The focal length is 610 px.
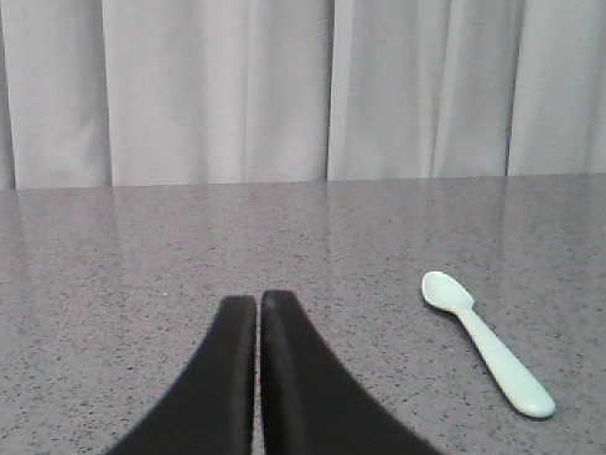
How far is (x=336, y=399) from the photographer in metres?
0.08

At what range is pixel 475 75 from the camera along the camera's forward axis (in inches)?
29.94

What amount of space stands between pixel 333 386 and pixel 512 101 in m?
0.77

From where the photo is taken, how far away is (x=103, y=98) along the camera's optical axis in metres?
0.72

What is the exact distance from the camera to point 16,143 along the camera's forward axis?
0.73 metres

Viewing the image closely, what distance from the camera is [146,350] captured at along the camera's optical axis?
0.39 meters

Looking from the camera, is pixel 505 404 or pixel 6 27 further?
pixel 6 27

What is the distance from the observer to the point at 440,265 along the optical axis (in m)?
0.53

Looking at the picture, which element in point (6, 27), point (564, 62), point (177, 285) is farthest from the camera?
point (564, 62)

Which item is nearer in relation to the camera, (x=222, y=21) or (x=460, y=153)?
(x=222, y=21)

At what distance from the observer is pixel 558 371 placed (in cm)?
38.2

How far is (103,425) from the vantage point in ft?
1.06

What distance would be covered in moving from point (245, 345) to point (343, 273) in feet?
1.37

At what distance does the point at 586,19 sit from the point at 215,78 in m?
0.45

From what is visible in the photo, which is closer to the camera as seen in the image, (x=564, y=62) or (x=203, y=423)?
(x=203, y=423)

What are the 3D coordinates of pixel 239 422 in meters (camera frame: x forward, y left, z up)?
(0.077, 0.008, -0.024)

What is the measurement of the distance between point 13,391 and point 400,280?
29.0cm

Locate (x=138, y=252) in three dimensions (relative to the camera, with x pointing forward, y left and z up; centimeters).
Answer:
(54.9, 14.9, -2.3)

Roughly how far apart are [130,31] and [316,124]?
252 millimetres

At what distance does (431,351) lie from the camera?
15.73 inches

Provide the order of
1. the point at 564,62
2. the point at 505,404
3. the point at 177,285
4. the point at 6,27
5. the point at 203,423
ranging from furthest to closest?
the point at 564,62, the point at 6,27, the point at 177,285, the point at 505,404, the point at 203,423

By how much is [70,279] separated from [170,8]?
0.37 meters

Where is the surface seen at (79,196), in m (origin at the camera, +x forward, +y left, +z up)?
(0.715, 0.266, 0.036)
